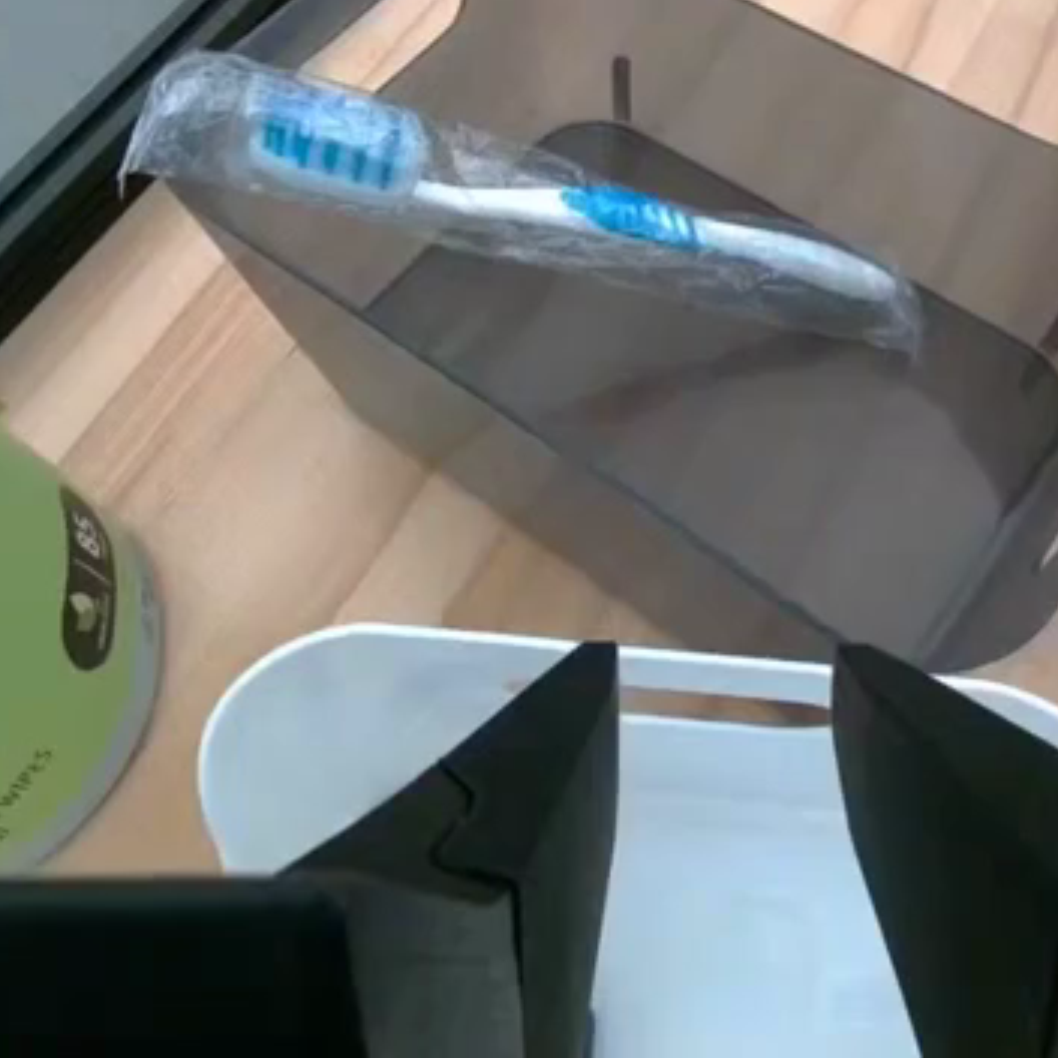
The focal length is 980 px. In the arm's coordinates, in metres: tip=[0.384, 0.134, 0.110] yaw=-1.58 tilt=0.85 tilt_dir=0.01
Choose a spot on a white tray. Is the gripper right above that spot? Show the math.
White tray: at (275, 740)
Going straight down, the gripper lands at: (707, 861)
Error right in the image ≈ -0.064 m
Error up in the image ≈ 0.004 m
Image right, in the arm's axes = (cos(yaw), sin(yaw)) = (cos(-1.58), sin(-1.58)) = (-0.009, -1.000)
Image up, in the arm's axes = (-sin(yaw), cos(yaw)) = (1.000, -0.009)
Move = error right · image right + error up · image up = -0.064 · (-0.009, -1.000) + 0.004 · (1.000, -0.009) = (0.005, 0.064) m
Goal = tip + move = (0.384, 0.134) + (0.005, 0.064) = (0.389, 0.198) m
Distance to move = √(0.005² + 0.064²) = 0.064 m
Lined up (within 0.02 m)? 0.064 ≥ 0.02, so no
